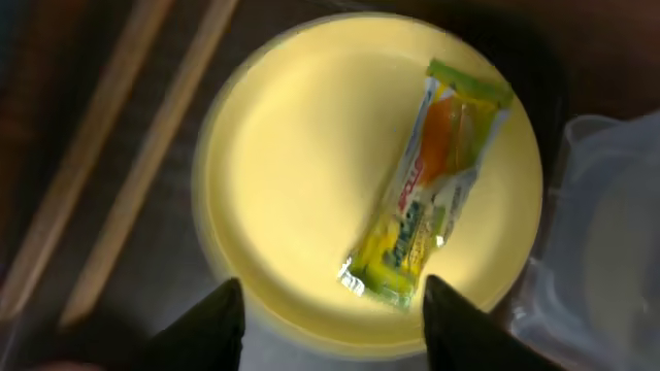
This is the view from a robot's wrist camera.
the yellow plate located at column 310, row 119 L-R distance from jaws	1.1 cm to the left
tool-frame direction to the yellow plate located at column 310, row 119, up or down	up
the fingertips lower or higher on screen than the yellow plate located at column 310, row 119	lower
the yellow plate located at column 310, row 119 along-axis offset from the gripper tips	13.8 cm
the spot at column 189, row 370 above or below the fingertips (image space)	below
